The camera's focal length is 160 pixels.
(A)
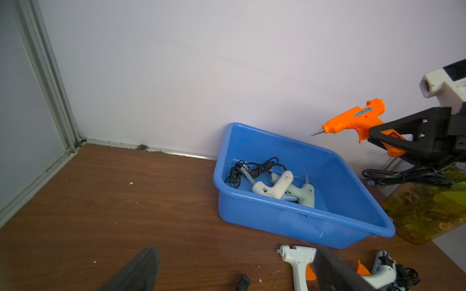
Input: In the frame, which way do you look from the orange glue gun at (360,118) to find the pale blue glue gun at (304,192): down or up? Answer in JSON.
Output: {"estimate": "down"}
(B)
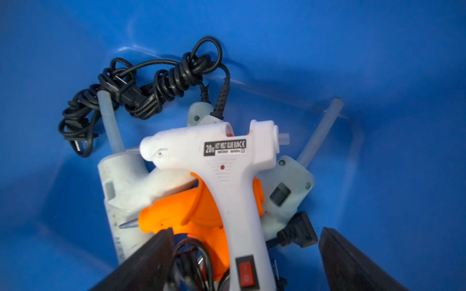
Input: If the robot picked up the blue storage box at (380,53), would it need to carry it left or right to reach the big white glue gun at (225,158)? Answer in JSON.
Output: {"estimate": "left"}
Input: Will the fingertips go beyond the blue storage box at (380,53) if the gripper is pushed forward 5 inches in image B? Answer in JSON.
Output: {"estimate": true}
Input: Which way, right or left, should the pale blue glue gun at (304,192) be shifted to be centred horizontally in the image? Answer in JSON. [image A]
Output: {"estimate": "left"}
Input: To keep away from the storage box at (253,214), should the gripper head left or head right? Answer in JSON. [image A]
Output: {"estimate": "left"}
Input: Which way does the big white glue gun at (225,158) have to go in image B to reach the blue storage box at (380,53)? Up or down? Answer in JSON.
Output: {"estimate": "up"}
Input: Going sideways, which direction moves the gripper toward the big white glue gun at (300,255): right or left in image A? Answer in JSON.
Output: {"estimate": "right"}
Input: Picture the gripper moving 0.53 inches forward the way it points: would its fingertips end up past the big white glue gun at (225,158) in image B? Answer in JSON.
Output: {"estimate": false}
